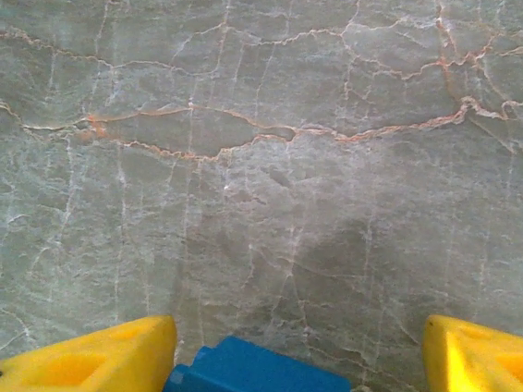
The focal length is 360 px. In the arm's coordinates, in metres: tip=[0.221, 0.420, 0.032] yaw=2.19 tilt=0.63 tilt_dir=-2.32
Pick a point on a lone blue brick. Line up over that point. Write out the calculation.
Lone blue brick: pixel (259, 384)
Going straight down, the gripper lands at: (307, 323)
Error right in the image: about -0.007 m
Error up in the image: about -0.008 m
Image right, in the arm's axes = (cos(yaw), sin(yaw)) = (cos(2.19), sin(2.19)) = (-0.580, 0.814)
Image up, in the arm's axes = (-sin(yaw), cos(yaw)) = (-0.814, -0.580)
Move = error right * image right + error up * image up = -0.007 * (-0.580, 0.814) + (-0.008) * (-0.814, -0.580) = (0.011, -0.001) m
Target = tip + move = (0.221, 0.420) + (0.011, -0.001) = (0.232, 0.419) m
Distance to move = sqrt(0.011^2 + (-0.001)^2) = 0.011 m
Lined up before moving (within 0.02 m)? 0.011 < 0.02, so yes
